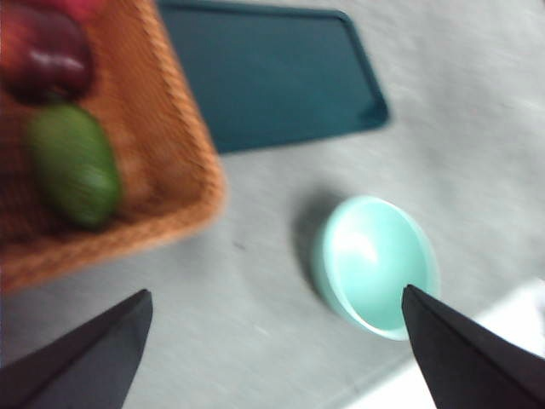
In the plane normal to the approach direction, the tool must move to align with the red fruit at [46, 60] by 149 mm to the left and 71 mm up.
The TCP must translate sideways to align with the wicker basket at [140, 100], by 109 mm to the left.
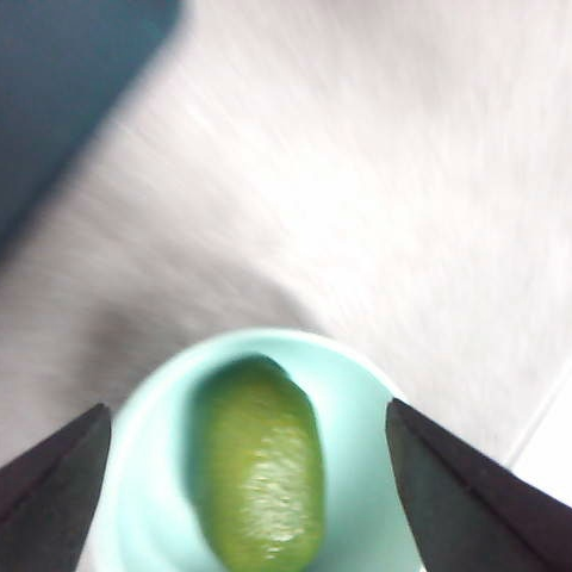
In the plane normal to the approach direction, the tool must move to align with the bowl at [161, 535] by 39 mm to the left and 110 mm down.
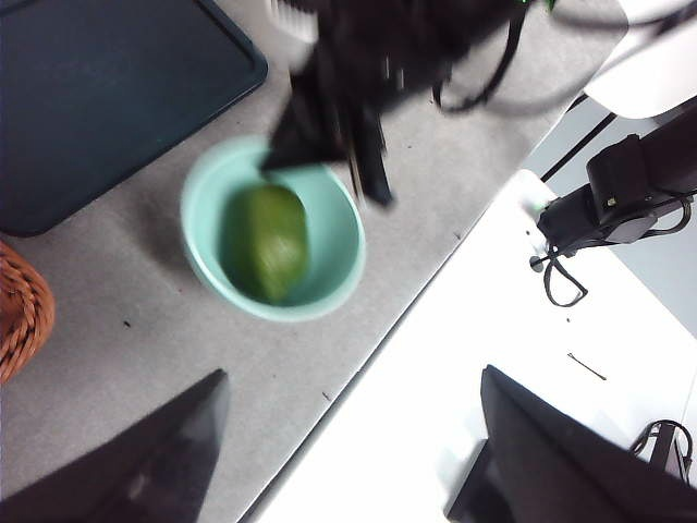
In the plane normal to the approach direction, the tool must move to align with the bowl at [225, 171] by 92 mm to the left and 9 mm up.
